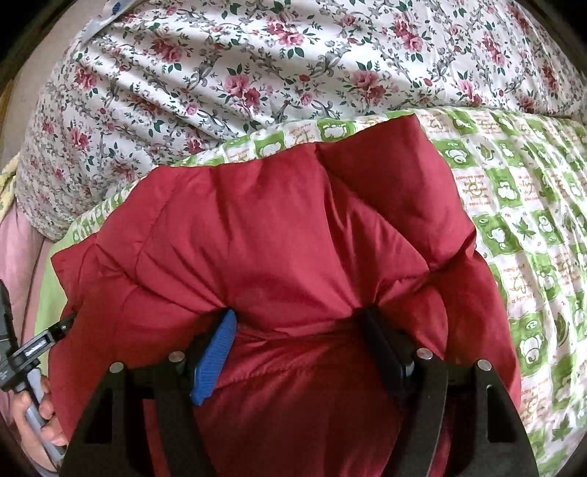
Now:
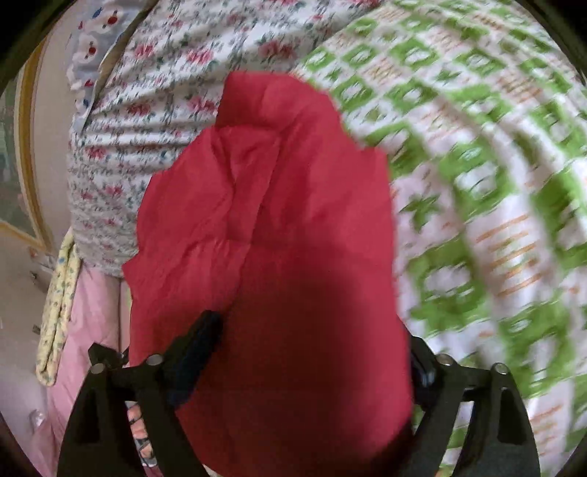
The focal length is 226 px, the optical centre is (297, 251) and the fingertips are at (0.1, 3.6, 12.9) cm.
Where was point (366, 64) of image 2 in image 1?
[463, 169]
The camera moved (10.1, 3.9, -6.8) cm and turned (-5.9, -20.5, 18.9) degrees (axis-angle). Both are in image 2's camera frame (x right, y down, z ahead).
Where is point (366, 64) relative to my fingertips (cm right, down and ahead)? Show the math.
In image 1: (463, 169)
Lens distortion: too large to triangulate
Depth ~ 16.3 cm
Right of the camera ~ 7.0 cm
Down from the camera ~ -19.0 cm
Offset = (right, down, depth) - fingertips = (7.0, -19.0, 16.3) - (0.1, 3.6, 12.9) = (6.9, -22.6, 3.4) cm
Between the fingers? no
